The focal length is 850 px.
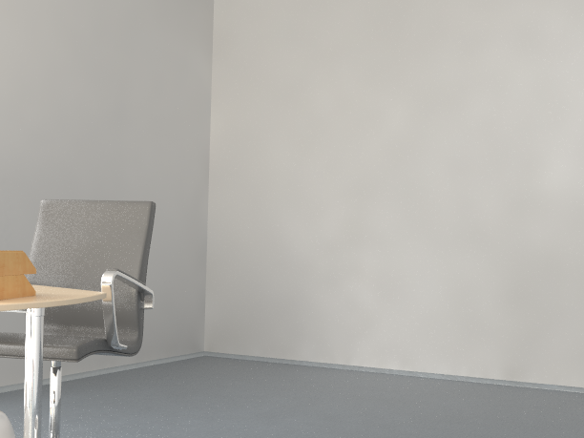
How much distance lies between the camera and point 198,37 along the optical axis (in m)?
6.69

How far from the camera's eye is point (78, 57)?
5436mm

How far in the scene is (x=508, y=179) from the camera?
5.79 m

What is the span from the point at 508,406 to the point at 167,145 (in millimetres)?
3082

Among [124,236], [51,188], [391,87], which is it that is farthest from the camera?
[391,87]

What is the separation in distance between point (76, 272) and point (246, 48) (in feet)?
12.5

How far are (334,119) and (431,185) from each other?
3.00 ft

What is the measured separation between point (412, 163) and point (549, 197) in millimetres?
982

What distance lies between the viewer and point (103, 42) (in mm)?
5659

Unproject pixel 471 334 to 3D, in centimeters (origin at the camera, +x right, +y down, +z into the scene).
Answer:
(125, 80, 585)

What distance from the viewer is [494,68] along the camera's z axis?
5.87m

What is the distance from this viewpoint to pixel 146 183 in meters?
6.09

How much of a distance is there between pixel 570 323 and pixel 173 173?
9.95 ft

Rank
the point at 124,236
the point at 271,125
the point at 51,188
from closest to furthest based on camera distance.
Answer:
1. the point at 124,236
2. the point at 51,188
3. the point at 271,125

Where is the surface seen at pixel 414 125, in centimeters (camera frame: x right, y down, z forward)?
(87, -66, 610)

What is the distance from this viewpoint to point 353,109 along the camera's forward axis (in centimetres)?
632

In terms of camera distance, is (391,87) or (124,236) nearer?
(124,236)

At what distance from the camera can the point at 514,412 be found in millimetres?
4690

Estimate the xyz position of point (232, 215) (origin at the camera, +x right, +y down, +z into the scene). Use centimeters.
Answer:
(-47, -3, 674)

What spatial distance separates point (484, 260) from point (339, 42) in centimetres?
196

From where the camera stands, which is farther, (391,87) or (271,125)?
(271,125)

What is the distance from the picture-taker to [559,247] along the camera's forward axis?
5.62 m

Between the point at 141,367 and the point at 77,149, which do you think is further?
the point at 141,367
